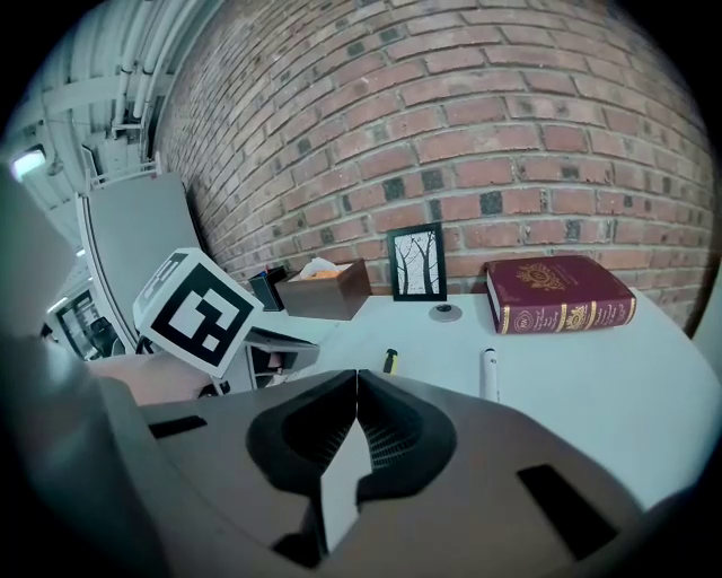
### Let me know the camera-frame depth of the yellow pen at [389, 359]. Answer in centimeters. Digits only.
21.4

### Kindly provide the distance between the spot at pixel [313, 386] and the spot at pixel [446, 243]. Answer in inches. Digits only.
13.3

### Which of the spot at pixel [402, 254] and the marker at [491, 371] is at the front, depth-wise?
marker at [491, 371]

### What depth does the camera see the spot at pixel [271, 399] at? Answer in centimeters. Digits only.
6.3

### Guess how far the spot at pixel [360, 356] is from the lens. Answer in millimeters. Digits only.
249

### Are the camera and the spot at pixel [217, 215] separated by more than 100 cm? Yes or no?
no

